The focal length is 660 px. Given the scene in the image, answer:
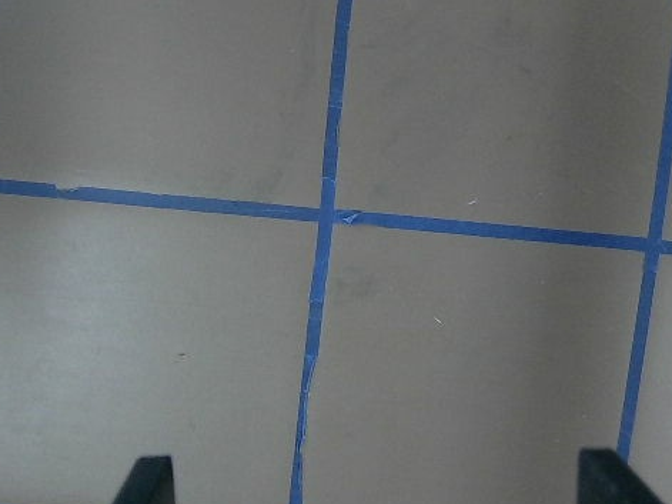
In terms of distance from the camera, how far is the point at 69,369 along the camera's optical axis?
0.472 metres

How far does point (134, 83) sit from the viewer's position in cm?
45.0

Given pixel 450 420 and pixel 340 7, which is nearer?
pixel 340 7

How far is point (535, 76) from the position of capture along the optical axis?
0.461 meters

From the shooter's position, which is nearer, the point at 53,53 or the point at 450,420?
the point at 53,53

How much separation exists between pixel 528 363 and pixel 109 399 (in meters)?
0.304

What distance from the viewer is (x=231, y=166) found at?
45.9 cm

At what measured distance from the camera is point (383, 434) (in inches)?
19.24

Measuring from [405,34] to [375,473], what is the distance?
12.39 inches

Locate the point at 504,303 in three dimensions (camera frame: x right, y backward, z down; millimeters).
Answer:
(121, -480, 37)

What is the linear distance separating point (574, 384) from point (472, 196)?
0.158 m

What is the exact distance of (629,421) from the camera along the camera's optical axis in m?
0.496

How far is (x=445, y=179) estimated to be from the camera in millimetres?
467

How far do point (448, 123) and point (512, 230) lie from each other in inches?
3.50

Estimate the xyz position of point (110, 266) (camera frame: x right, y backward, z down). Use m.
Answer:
(-0.159, -0.464, 0.010)

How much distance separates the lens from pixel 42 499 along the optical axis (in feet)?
1.585

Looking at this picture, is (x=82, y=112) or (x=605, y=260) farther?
(x=605, y=260)

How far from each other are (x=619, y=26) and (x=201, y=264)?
1.102 ft

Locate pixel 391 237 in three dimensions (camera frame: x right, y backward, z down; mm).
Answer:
(39, -471, -10)

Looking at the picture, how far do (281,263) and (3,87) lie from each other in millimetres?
226

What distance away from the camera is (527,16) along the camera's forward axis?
455mm
